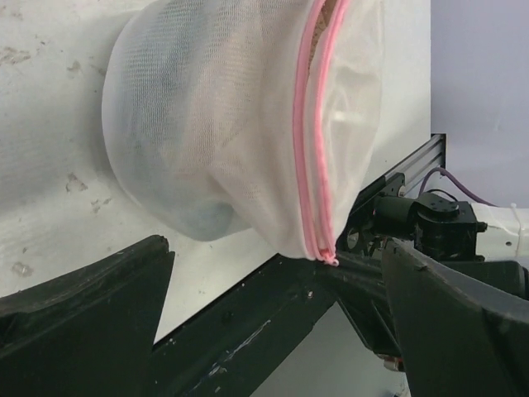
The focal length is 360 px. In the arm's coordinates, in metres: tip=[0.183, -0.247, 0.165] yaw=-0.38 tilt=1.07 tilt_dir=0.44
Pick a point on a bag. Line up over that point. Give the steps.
Bag: at (240, 109)
Spot straight below the gripper: (105, 199)
Offset right in the image ≈ 0.022 m
Offset up in the image ≈ 0.057 m
Image right, in the arm's axes = (cos(yaw), sin(yaw)) = (cos(-0.38), sin(-0.38)) = (0.929, -0.371)
Image up, in the arm's axes = (-sin(yaw), cos(yaw)) = (0.371, 0.929)
Move = offset right × image right + offset up × image up = 0.022 × (0.929, -0.371) + 0.057 × (0.371, 0.929) = (0.042, 0.045) m
New position = tip + move = (0.183, -0.247) + (0.042, 0.045) = (0.225, -0.202) m
Distance to move = √(0.042² + 0.045²) = 0.062 m
Already lined up (within 0.02 m)? 0.062 ≥ 0.02, so no
